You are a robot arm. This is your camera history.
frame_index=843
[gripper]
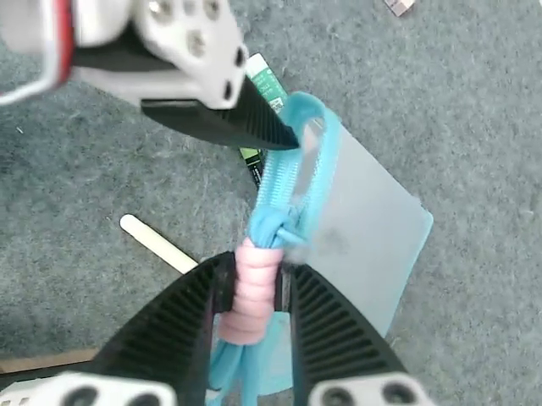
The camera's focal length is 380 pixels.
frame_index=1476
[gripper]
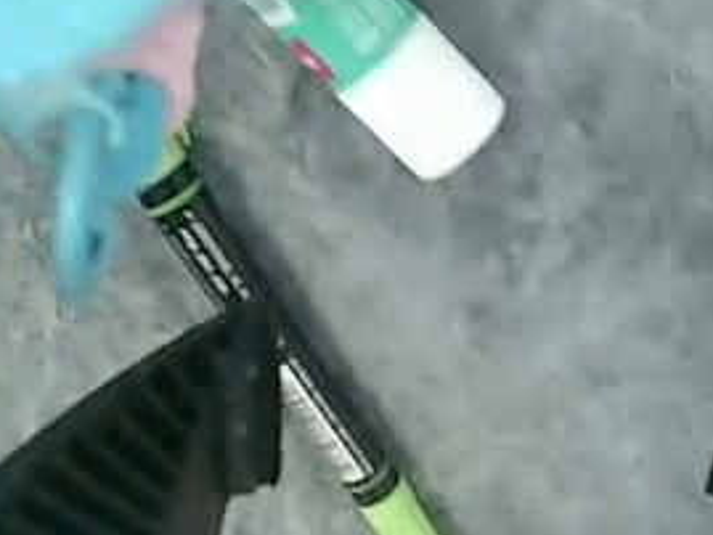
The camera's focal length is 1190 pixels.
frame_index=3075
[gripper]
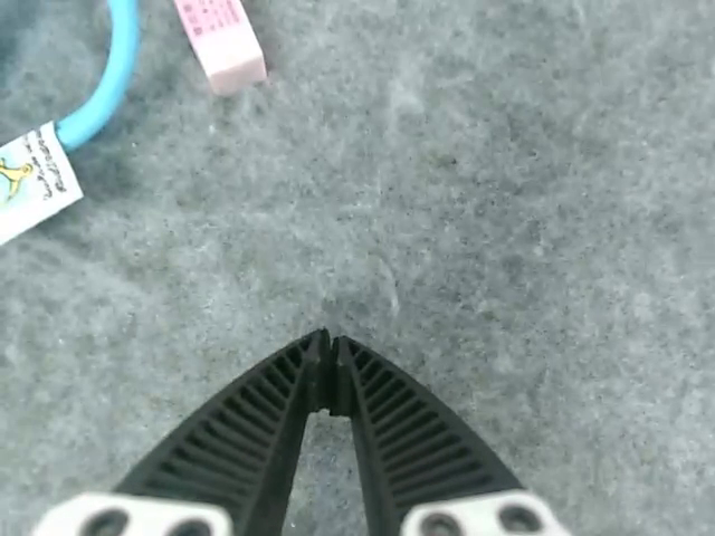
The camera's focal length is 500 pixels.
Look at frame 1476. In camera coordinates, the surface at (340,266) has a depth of 22.1 cm.
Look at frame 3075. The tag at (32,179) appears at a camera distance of 12.2 cm.
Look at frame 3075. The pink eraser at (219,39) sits 13.0 cm from the camera.
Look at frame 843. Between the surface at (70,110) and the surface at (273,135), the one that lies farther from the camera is the surface at (70,110).
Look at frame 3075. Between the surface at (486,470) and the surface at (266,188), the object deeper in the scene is the surface at (266,188).
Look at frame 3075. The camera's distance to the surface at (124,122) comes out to 13.7 cm.
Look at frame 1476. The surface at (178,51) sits 12.8 cm from the camera.
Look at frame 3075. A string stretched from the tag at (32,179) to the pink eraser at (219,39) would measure 5.7 cm.
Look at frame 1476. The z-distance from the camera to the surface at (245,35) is 20.5 cm.
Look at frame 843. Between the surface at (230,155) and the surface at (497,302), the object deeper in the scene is the surface at (497,302).
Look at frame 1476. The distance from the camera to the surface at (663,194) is 22.0 cm.
